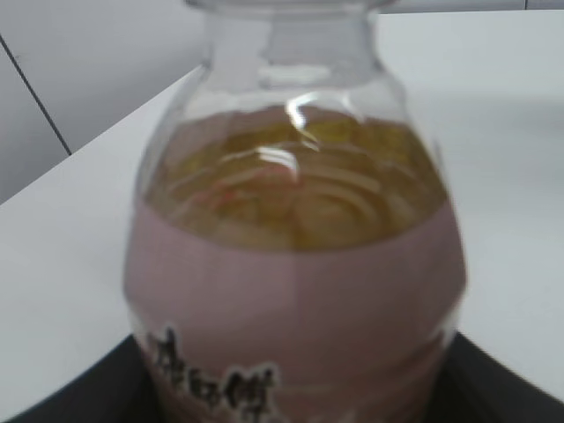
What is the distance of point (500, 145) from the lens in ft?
1.101

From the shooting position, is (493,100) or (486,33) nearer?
(493,100)

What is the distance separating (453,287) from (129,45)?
1.721 feet

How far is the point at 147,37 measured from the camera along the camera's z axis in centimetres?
61.1

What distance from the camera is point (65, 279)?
32.6 centimetres

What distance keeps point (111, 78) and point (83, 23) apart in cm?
7.4

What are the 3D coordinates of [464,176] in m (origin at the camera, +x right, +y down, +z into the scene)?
(0.134, -0.015, 0.318)

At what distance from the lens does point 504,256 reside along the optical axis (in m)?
0.259

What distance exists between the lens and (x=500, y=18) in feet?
1.665

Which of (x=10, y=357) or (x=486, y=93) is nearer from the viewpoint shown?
(x=10, y=357)

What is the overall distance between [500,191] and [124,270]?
27.4 centimetres

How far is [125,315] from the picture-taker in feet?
0.945

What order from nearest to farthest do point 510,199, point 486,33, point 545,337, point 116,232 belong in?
point 545,337, point 510,199, point 116,232, point 486,33

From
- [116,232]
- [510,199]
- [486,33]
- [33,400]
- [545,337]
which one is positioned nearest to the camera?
[545,337]

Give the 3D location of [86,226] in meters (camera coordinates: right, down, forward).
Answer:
(-0.166, 0.026, 0.372)

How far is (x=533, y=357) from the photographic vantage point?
0.210 meters

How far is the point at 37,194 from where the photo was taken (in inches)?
16.95

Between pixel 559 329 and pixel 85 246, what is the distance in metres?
0.325

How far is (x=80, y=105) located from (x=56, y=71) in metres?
0.048

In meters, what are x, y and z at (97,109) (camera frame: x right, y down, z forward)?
(-0.244, -0.115, 0.578)

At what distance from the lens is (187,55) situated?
2.209 ft

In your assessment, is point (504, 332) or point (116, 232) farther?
point (116, 232)

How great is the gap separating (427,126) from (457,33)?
7.76 inches
